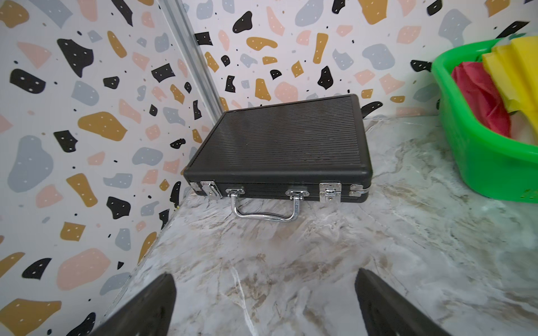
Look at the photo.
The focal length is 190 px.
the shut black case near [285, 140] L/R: Right
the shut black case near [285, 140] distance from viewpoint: 12.4 inches
